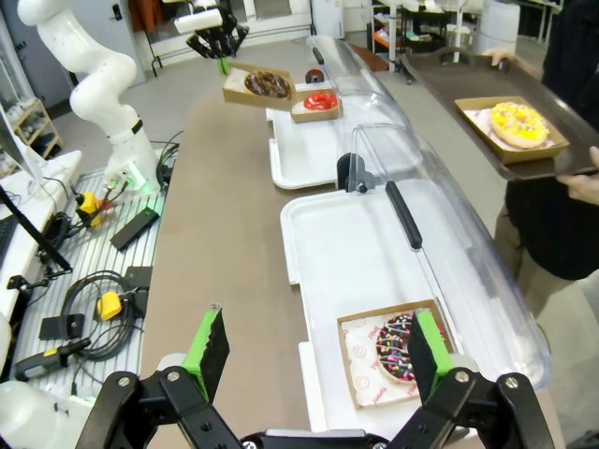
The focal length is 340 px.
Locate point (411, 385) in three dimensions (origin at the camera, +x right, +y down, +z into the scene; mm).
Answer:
(141, 196, 386)

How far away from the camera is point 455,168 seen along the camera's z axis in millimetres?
1967

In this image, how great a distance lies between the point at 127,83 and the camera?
80.5 centimetres

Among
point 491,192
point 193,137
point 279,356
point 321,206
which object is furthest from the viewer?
point 491,192

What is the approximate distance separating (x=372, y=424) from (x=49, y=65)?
4.680 metres

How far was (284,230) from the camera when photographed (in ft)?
1.886

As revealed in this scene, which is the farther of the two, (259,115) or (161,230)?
(259,115)

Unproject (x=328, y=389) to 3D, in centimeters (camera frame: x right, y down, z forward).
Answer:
(3.7, 20.5, 40.9)

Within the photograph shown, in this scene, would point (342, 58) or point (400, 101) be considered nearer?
point (342, 58)

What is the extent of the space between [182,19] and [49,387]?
806 millimetres

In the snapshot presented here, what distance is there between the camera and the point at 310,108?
83.2 cm

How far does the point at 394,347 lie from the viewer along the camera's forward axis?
40.4cm

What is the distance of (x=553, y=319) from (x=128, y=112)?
188.7cm

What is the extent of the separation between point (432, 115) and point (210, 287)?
7.895ft

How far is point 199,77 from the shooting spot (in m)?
3.257

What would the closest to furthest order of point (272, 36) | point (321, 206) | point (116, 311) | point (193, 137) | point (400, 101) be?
point (321, 206)
point (116, 311)
point (193, 137)
point (400, 101)
point (272, 36)

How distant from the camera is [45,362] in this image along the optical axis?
1.873 ft

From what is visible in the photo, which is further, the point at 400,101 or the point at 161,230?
the point at 400,101

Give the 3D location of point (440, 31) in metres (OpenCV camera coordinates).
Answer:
(1.292, -1.858, 2.557)

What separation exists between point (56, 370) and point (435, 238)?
0.813m

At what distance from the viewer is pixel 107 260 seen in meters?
0.808

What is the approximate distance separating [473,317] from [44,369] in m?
0.834

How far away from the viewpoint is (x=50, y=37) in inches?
22.01
